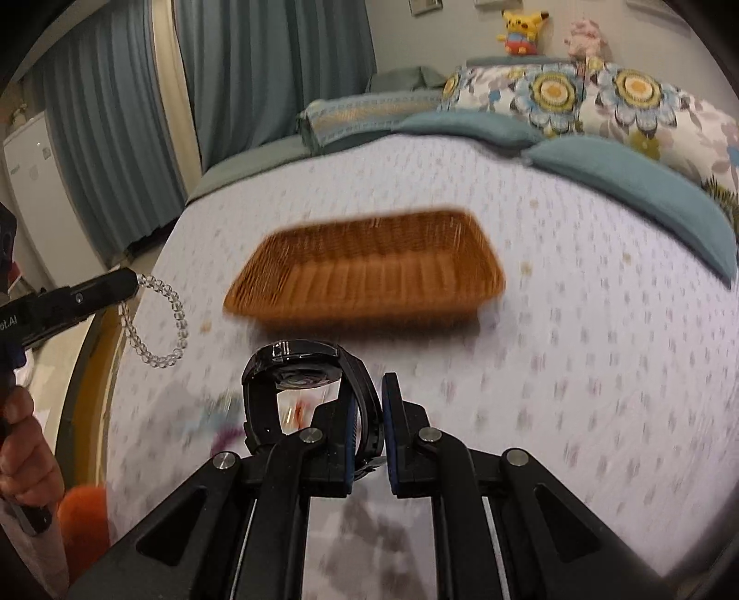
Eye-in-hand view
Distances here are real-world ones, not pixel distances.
Please give distance of point (x=434, y=253) from point (x=197, y=157). Answer in a sentence. -> It's about 84.4 inches.
Locate the black wristwatch and estimate the distance from the camera (inches). -> (x=300, y=369), 4.9 inches
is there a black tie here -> no
